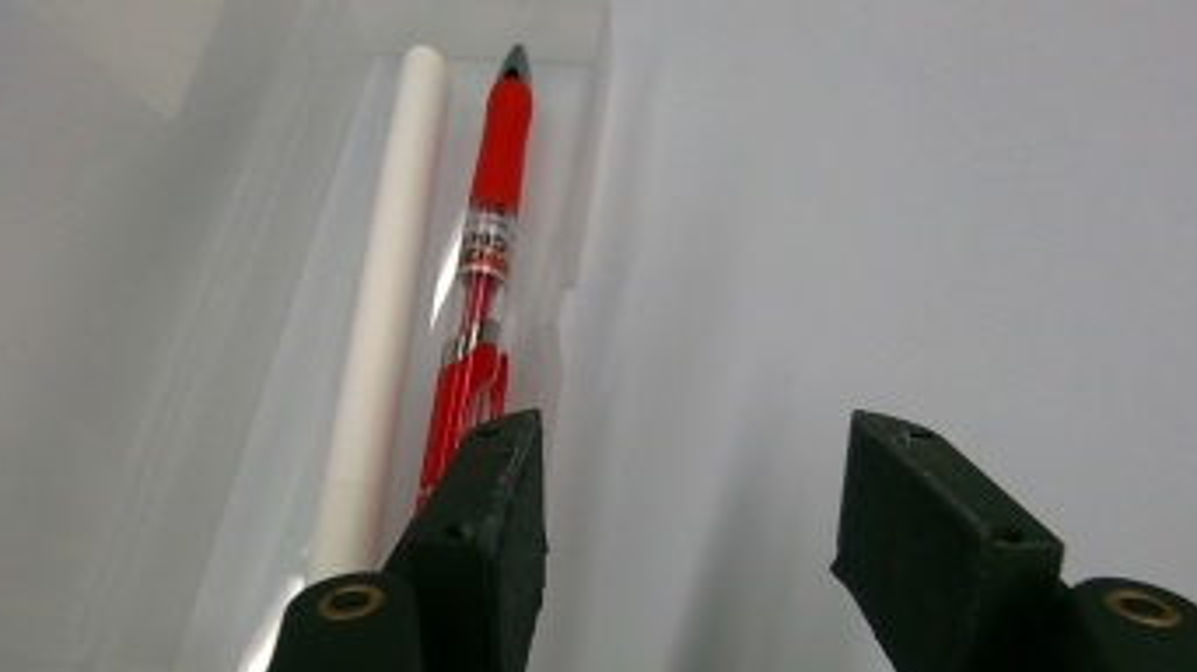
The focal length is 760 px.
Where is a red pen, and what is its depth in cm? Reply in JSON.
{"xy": [477, 295], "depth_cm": 16.9}
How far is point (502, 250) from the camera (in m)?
0.17
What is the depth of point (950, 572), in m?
0.07
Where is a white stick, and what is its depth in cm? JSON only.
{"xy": [379, 295], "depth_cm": 17.0}
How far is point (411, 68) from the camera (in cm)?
19.4
